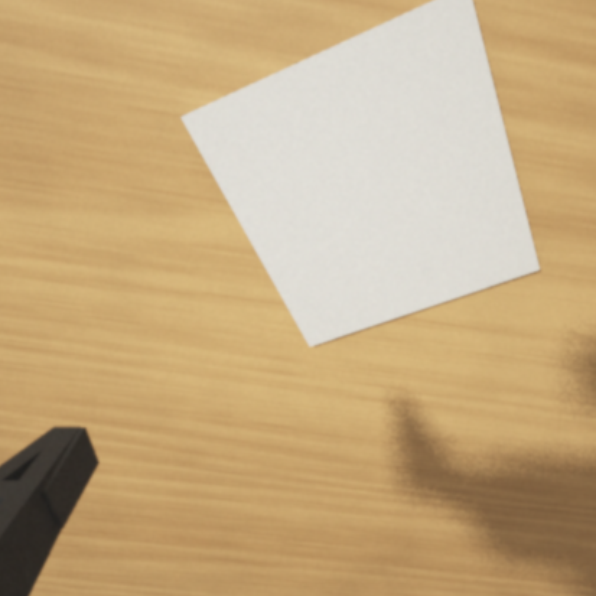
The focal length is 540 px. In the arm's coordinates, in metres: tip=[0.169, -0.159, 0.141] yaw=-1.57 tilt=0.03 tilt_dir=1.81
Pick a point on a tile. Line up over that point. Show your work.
Tile: at (374, 172)
Where the gripper would land: (371, 182)
Gap right in the picture ≈ 0.001 m
Gap up in the picture ≈ 0.004 m
Picture right, in the arm's axes = (cos(yaw), sin(yaw)) = (cos(-1.57), sin(-1.57)) = (0.001, -1.000)
Picture up, in the arm's axes = (-sin(yaw), cos(yaw)) = (1.000, 0.001)
Move = gap right · picture right + gap up · picture up = 0.001 · (0.001, -1.000) + 0.004 · (1.000, 0.001) = (0.004, -0.001) m
Target = tip + move = (0.169, -0.159) + (0.004, -0.001) = (0.173, -0.160) m
Distance to move = √(0.004² + (-0.001)²) = 0.004 m
Lined up already (within 0.02 m)? 0.004 < 0.02, so yes
